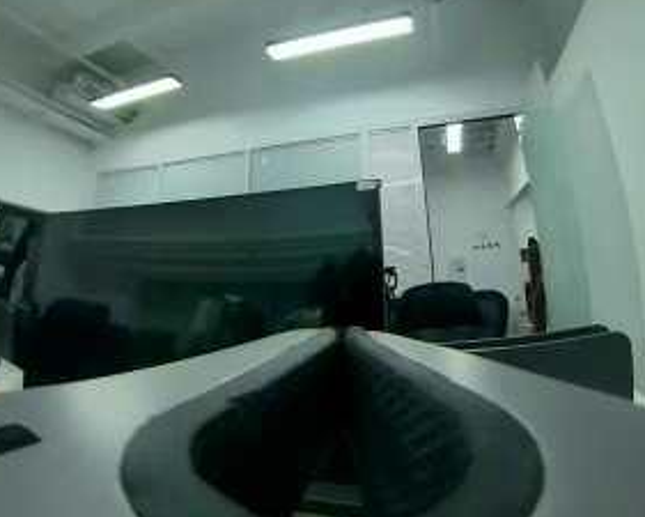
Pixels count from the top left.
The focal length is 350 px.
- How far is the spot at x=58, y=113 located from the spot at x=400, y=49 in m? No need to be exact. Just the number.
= 4.5
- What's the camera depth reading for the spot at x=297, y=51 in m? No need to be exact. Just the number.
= 2.8
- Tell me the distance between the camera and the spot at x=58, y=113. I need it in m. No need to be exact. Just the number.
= 3.8
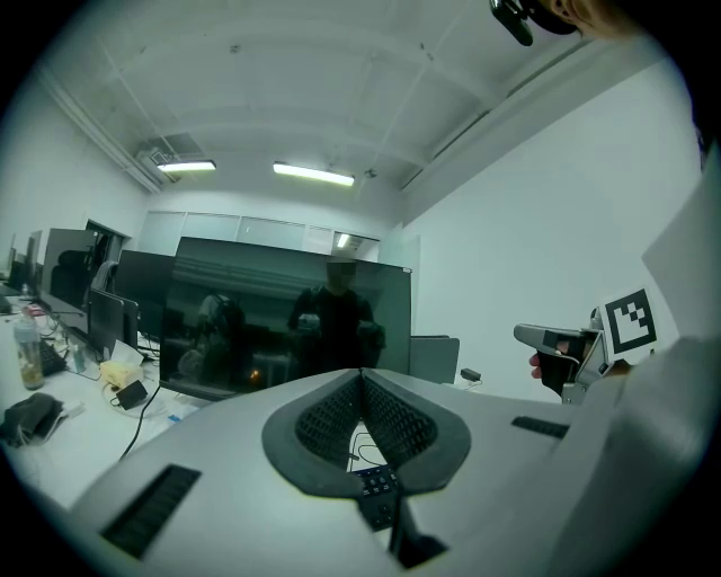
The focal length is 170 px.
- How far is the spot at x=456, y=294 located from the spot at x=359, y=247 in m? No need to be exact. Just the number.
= 2.5
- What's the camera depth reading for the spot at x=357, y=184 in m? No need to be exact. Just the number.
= 3.5
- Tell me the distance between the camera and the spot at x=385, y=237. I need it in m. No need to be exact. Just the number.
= 3.7
